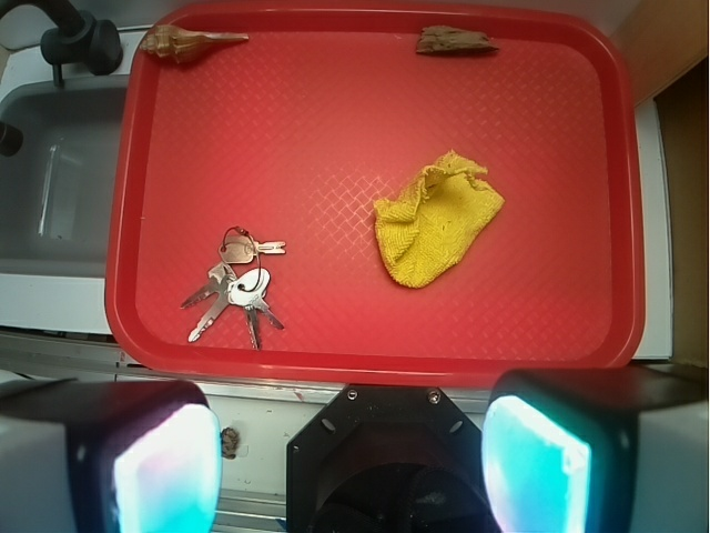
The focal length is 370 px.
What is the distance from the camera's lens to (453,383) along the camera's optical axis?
0.264 m

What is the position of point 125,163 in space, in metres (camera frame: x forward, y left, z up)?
(0.283, 0.168, 0.086)

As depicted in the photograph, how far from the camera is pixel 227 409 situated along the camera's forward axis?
0.285 metres

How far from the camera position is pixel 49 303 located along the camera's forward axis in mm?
295

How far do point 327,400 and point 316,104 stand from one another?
0.235 m

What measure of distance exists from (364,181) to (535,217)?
0.454ft

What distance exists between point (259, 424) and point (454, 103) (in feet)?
0.987

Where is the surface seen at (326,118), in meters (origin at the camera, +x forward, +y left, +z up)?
(0.295, 0.009, 0.125)

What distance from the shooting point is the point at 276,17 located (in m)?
0.298

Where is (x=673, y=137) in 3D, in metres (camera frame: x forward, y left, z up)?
(0.276, -0.283, 0.113)

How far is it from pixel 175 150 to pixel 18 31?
8.94 inches

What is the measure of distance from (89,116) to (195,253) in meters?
0.164

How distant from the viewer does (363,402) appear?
259 millimetres

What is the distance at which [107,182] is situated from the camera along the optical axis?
0.301 meters

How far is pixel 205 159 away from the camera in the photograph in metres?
0.296

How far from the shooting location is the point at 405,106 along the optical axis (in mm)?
294

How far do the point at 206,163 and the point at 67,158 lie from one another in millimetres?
132

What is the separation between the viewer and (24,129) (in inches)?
12.14
